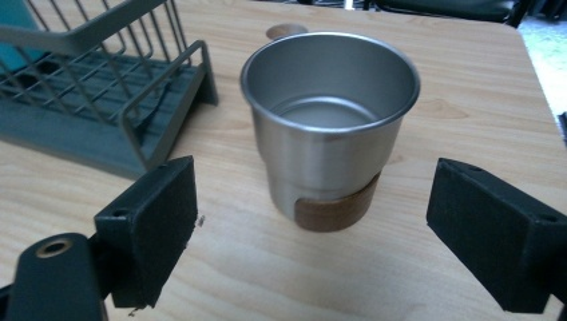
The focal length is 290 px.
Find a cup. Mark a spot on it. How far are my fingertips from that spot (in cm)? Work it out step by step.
Where the fingertips would meet: pixel (305, 182), depth: about 11.2 cm
Cup: pixel (329, 83), depth: about 16.9 cm
Forward = object depth - fingertip depth = 16.9 - 11.2 = 5.7 cm
Right of the fingertips: about 1.9 cm
Down from the fingertips: about -5.4 cm
Straight-line distance = sqrt(forward^2 + right^2 + down^2) = sqrt(5.7^2 + 1.9^2 + (-5.4)^2) = 8.1 cm
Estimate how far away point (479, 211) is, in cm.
7.3
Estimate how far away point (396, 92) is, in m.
0.14
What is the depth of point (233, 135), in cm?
22.4
